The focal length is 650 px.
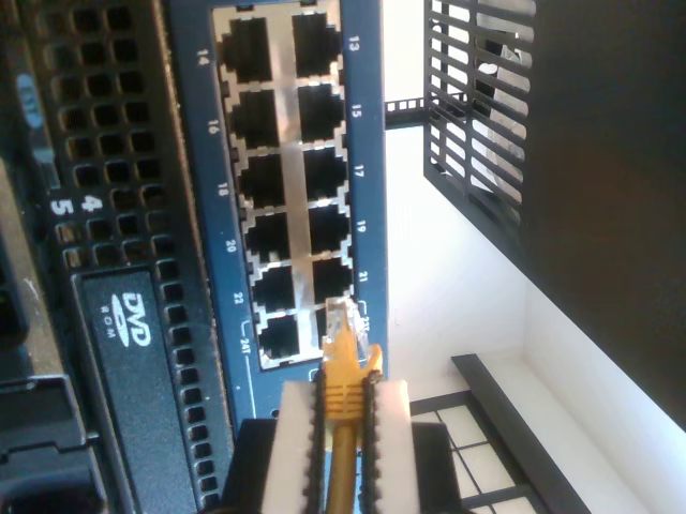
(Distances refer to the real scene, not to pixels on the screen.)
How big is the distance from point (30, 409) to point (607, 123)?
28.8 centimetres

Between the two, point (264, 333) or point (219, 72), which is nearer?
point (219, 72)

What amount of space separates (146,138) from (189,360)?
5.3 centimetres

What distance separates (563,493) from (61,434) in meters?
4.34

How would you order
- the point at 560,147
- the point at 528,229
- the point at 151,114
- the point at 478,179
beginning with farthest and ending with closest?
the point at 478,179 → the point at 528,229 → the point at 560,147 → the point at 151,114

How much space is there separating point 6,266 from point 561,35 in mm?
317

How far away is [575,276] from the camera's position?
38.3 centimetres

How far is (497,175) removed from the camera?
0.47 m

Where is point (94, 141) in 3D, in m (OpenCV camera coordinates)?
(-0.048, -0.021, 0.124)

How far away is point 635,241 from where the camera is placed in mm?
321

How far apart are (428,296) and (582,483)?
60.99 inches

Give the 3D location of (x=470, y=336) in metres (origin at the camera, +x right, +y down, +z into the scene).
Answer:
(0.922, 0.638, 5.066)

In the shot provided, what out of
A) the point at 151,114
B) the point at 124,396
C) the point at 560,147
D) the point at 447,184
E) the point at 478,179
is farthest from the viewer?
the point at 447,184

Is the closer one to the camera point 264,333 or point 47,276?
point 47,276

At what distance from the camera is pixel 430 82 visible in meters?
0.60

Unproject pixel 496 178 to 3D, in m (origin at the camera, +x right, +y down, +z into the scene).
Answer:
(0.105, -0.055, 0.473)

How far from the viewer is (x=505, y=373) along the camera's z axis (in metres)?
5.15

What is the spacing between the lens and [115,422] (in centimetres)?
15.3

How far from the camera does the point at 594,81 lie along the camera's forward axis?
333mm

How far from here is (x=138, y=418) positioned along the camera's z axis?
154mm

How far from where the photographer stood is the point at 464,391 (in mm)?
5038

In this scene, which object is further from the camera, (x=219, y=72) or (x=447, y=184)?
(x=447, y=184)

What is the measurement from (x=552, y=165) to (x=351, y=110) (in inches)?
10.70
